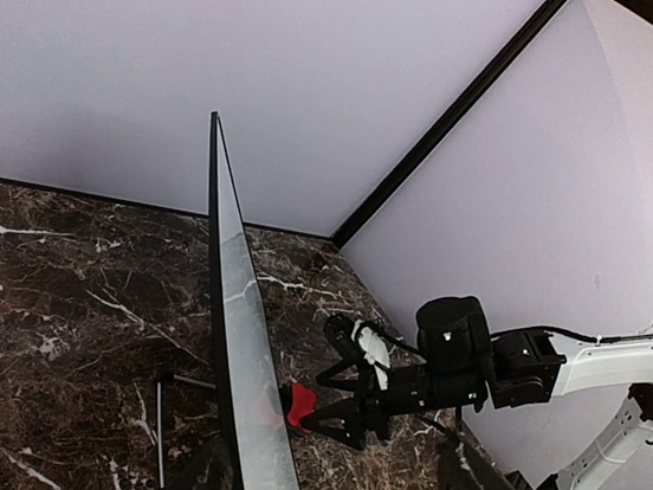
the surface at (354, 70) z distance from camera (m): 0.668
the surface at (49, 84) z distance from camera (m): 0.392
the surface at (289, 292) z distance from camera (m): 0.700
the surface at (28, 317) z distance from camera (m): 0.326
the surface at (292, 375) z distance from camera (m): 0.544
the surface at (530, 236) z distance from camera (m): 0.799
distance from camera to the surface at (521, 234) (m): 0.812
